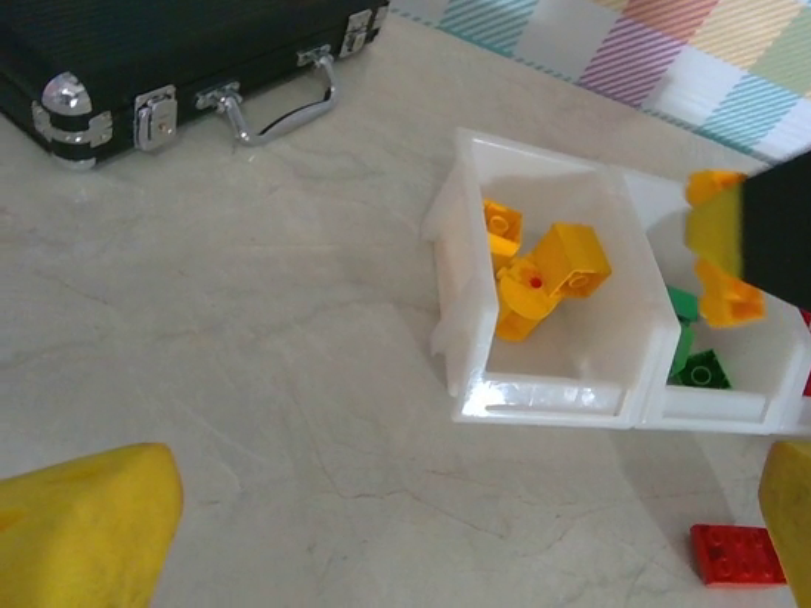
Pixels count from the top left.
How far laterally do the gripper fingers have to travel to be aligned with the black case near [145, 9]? About 19.3 centimetres to the left, I think.
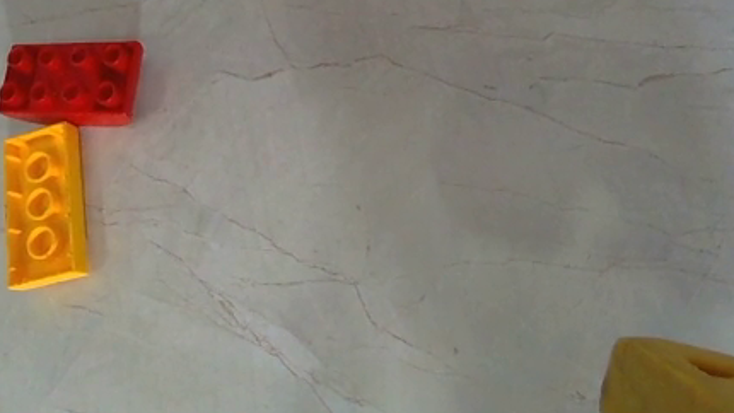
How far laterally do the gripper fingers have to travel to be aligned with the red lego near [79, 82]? About 8.6 centimetres to the left, I think.
